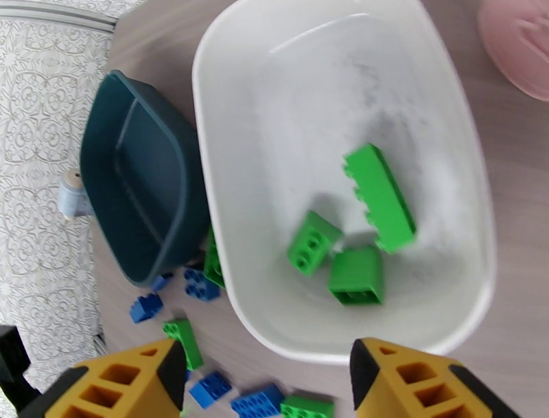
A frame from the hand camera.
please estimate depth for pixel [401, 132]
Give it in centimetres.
about 17.2 cm
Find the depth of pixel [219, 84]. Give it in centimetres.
about 19.5 cm
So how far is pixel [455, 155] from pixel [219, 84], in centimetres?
about 16.9 cm
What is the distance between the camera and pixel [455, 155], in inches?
about 5.9 in
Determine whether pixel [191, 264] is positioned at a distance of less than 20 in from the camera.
yes
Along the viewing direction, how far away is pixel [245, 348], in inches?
about 10.7 in
